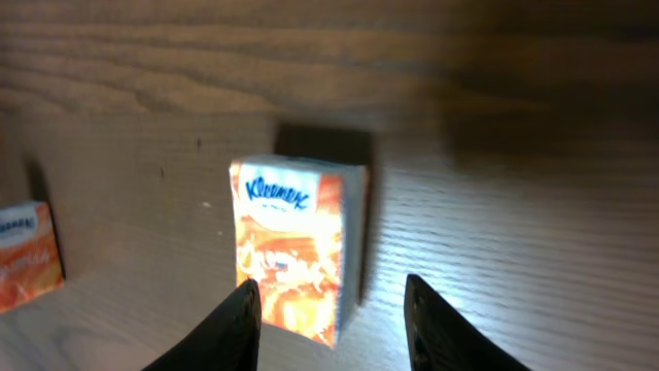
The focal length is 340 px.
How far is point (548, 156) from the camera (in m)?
0.115
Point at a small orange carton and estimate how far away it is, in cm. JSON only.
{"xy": [31, 266], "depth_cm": 25.8}
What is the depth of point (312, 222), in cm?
12.5
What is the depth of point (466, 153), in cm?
12.6
